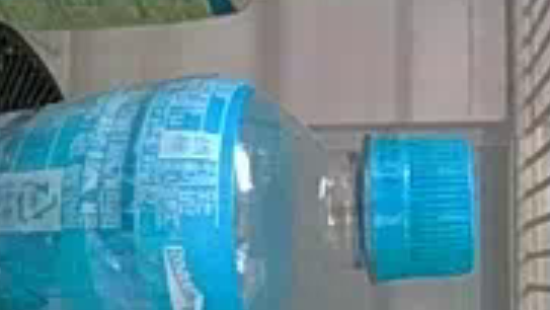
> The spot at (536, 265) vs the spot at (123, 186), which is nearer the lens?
the spot at (123, 186)
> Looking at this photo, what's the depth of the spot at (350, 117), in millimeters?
about 395 millimetres
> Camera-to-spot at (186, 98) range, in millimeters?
about 135 millimetres
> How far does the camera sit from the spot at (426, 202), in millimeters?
about 138 millimetres
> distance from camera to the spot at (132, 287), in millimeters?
about 125 millimetres
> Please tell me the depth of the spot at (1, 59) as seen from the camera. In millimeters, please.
about 161 millimetres
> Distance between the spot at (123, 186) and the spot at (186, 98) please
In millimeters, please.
about 23 millimetres
